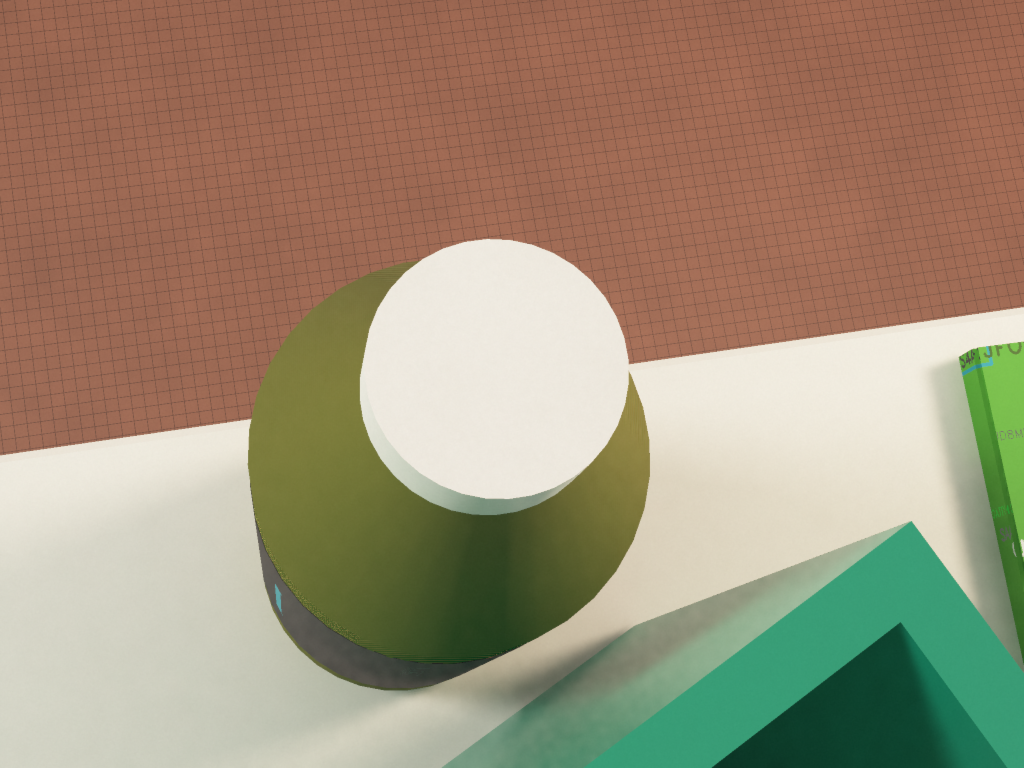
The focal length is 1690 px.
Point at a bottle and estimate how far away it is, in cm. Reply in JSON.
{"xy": [462, 447], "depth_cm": 18.8}
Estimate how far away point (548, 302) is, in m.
0.192
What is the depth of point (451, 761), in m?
0.355
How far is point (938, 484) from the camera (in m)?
0.386
